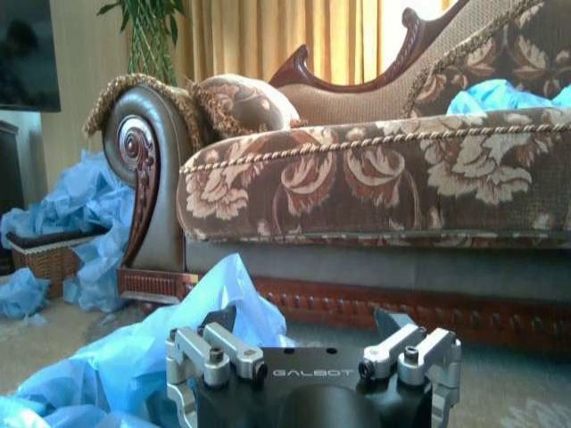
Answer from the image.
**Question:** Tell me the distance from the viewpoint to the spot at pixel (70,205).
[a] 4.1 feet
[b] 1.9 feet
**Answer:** [a] 4.1 feet

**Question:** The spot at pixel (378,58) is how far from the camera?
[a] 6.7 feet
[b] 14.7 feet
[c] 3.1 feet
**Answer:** [a] 6.7 feet

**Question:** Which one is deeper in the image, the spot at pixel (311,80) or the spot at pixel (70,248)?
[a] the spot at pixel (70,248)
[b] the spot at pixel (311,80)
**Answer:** [b] the spot at pixel (311,80)

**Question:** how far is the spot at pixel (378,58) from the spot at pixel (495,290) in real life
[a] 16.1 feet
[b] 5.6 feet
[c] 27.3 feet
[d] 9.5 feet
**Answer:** [b] 5.6 feet

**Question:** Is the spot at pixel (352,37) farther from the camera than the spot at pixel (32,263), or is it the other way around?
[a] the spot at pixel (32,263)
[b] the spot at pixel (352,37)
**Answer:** [b] the spot at pixel (352,37)

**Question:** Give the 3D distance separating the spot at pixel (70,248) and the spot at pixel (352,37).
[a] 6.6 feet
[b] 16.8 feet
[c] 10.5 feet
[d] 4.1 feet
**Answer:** [a] 6.6 feet

